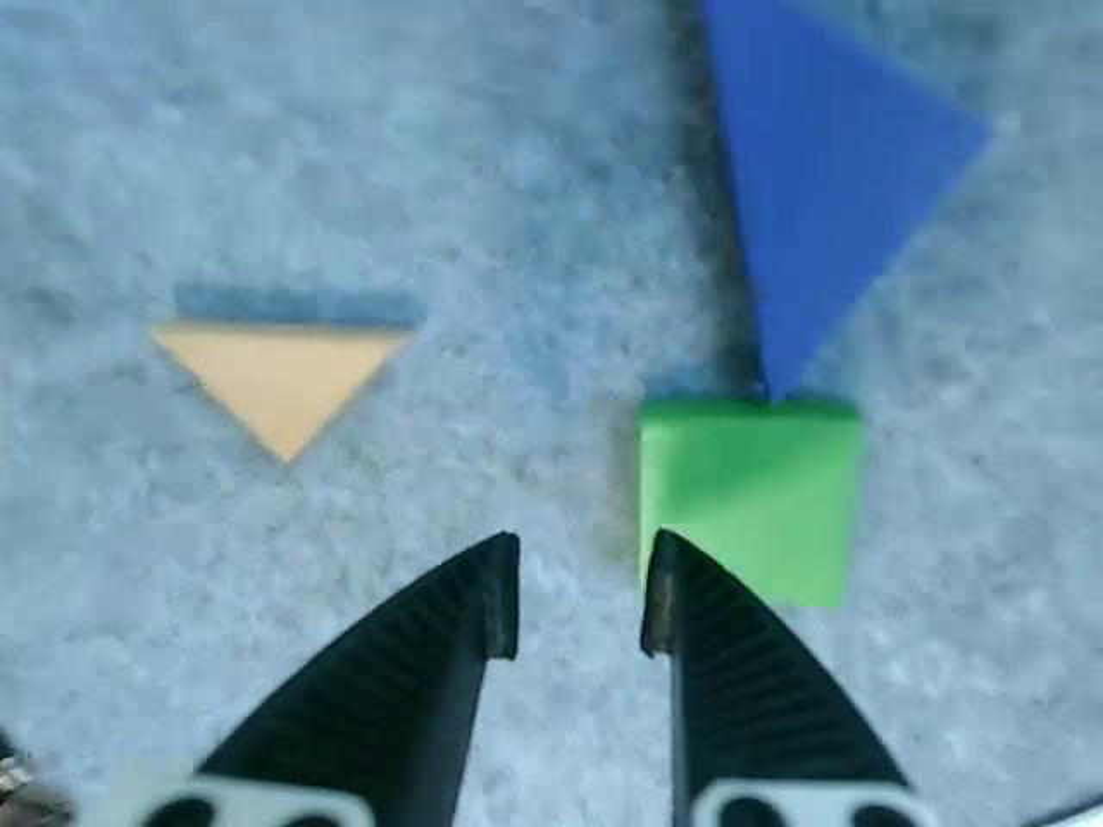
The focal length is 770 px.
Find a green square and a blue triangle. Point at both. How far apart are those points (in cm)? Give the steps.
Green square: at (750, 502), depth ≈ 12.9 cm
Blue triangle: at (829, 167), depth ≈ 11.2 cm
Difference across the image ≈ 5.0 cm
Depth difference = 12.9 - 11.2 = 1.7 cm
Straight-line distance = √(difference across the image² + depth difference²) = √(5.0² + 1.7²) = 5.3 cm
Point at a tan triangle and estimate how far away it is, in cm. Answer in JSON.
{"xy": [281, 373], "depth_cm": 13.4}
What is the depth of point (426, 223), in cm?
13.0
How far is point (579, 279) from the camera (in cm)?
12.9
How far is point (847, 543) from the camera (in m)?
0.130
